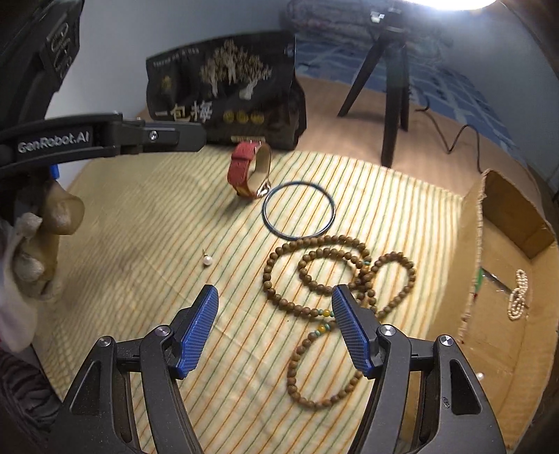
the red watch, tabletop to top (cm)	5.2
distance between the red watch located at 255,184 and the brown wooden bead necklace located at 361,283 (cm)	14.1
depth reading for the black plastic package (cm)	20.0
